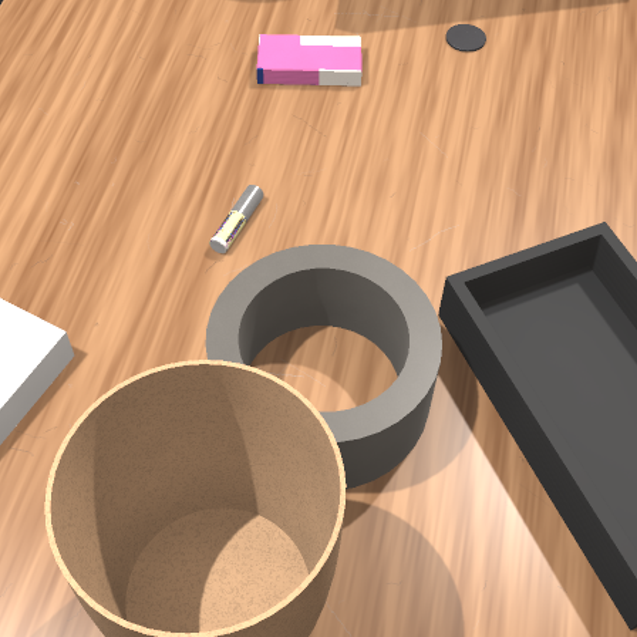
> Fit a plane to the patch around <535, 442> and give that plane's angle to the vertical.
Around 0°
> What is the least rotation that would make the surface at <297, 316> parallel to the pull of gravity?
Around 0°
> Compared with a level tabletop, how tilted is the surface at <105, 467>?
Around 88°
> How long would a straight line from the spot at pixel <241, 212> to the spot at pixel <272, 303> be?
Around 3 inches
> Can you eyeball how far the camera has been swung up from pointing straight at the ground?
Around 34°
